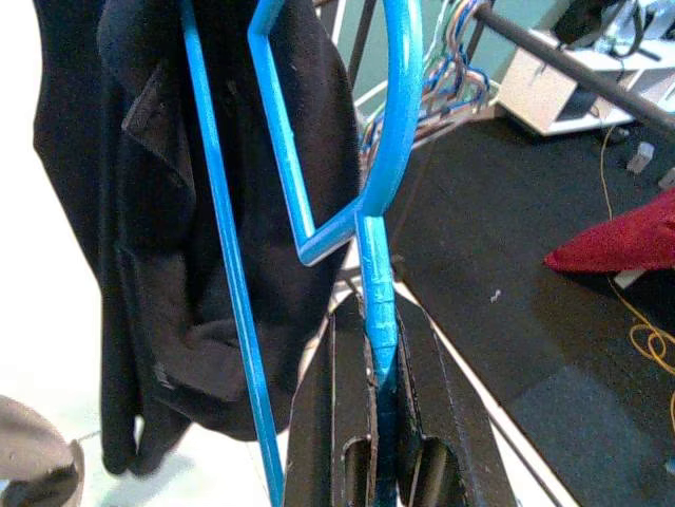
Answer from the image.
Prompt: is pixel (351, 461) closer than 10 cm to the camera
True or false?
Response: true

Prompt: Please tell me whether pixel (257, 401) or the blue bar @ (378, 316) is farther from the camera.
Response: pixel (257, 401)

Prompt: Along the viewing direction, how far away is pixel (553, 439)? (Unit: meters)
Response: about 1.05 m

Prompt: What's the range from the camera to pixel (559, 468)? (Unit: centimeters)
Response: about 100 cm

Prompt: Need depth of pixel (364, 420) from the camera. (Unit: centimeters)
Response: about 7 cm

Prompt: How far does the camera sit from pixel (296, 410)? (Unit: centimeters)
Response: about 7 cm

